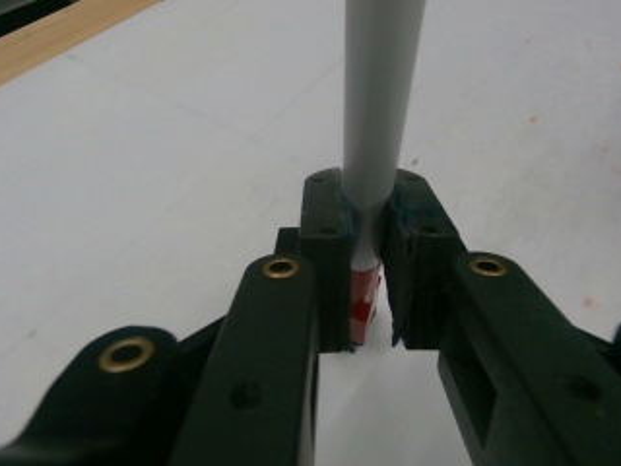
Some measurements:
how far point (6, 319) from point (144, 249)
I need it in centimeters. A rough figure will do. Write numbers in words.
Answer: Five centimetres.
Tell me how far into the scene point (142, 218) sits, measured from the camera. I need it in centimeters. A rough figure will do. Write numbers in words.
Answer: Eighteen centimetres.
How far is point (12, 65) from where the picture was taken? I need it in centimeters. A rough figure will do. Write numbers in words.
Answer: Twenty-nine centimetres.
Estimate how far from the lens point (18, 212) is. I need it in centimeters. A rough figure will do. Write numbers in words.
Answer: Nineteen centimetres.
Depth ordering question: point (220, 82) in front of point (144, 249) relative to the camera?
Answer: No.
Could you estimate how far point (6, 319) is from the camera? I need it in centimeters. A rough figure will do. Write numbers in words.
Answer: Sixteen centimetres.
